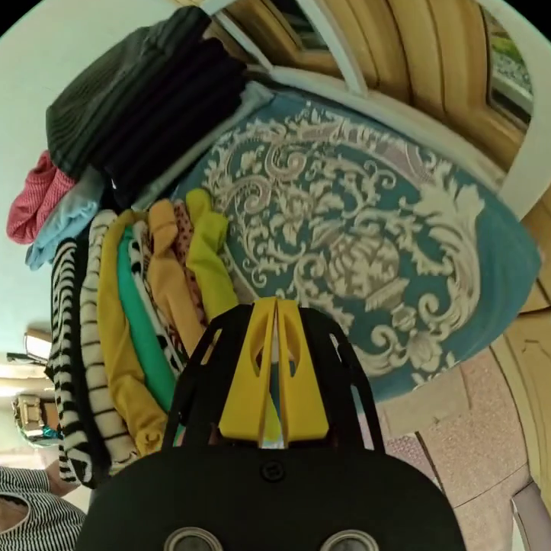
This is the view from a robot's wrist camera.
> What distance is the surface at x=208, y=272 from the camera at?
About 27.0 centimeters from the camera.
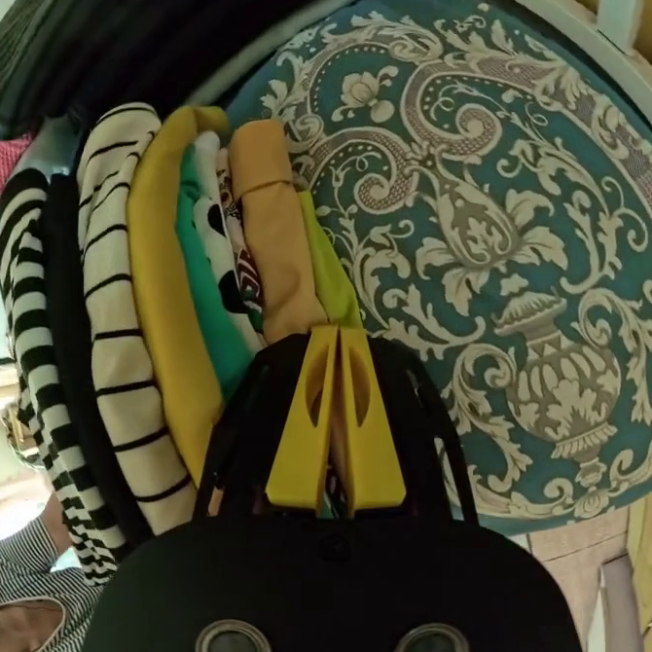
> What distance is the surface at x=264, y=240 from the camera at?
About 17.6 centimeters from the camera.
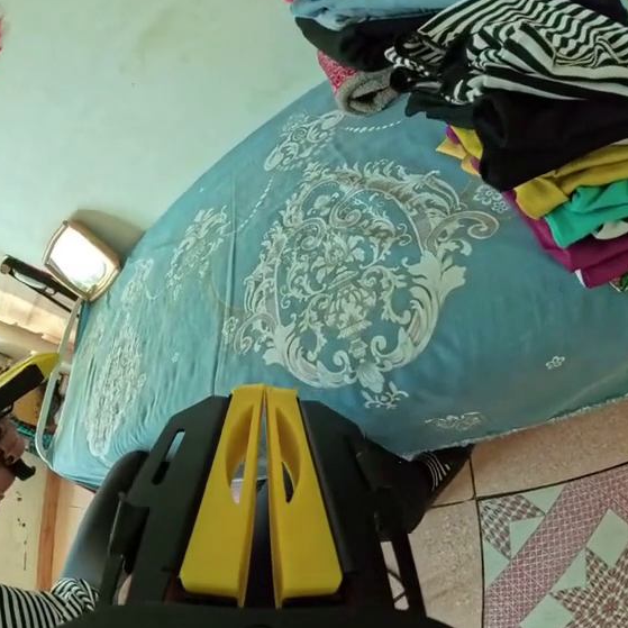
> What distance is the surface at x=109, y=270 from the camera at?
About 135.3 centimeters from the camera.
